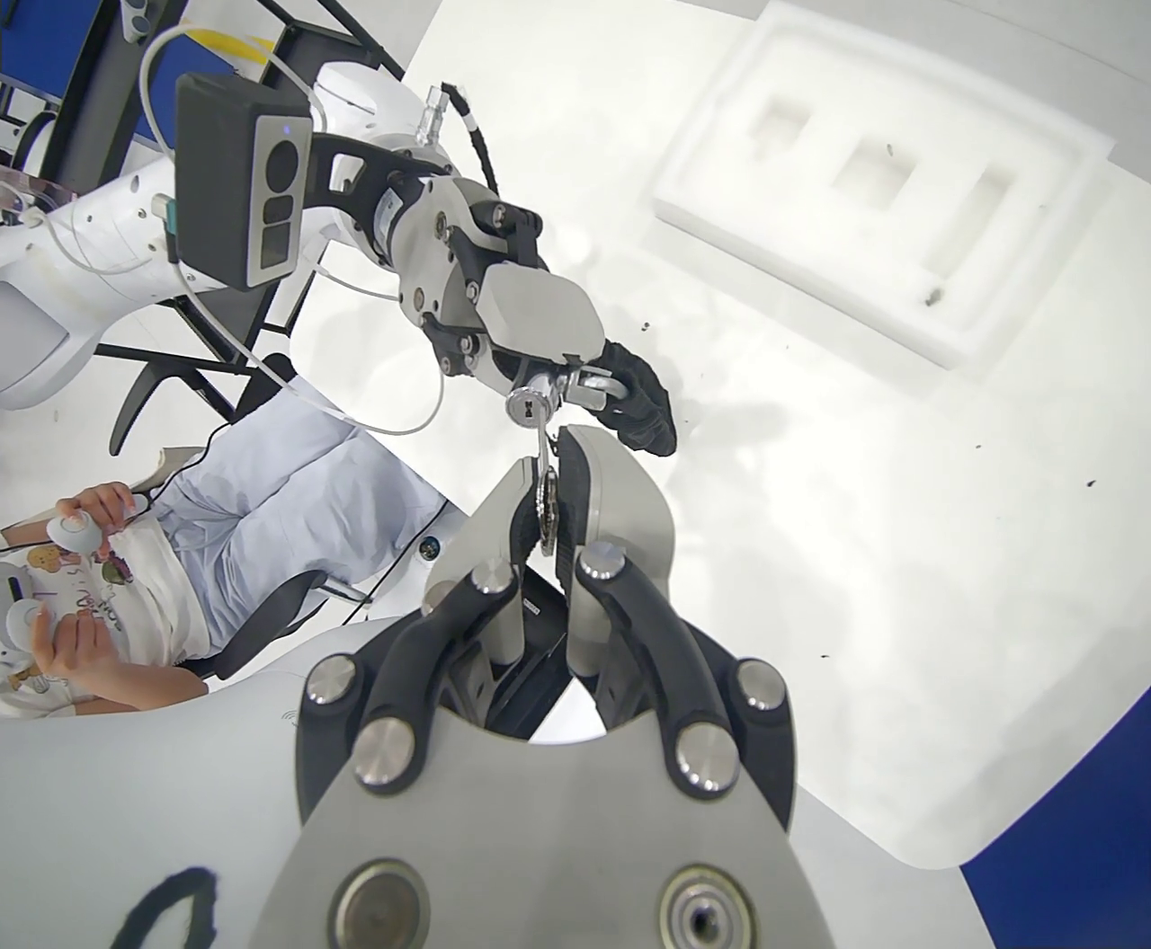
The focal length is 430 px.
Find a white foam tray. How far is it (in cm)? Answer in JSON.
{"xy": [873, 172], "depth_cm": 33.6}
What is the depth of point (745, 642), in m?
0.41
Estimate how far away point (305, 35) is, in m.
0.86
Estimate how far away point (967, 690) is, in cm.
34.1
